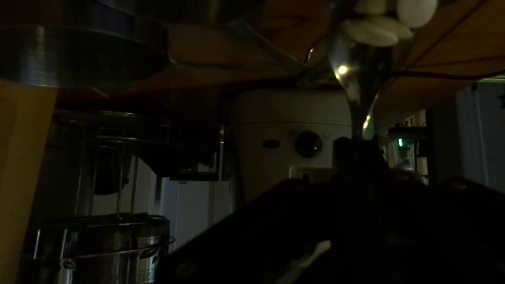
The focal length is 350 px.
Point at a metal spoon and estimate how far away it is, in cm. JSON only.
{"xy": [364, 63], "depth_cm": 13.7}
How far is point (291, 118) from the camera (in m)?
0.320
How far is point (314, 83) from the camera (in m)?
0.222
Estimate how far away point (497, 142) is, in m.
1.987
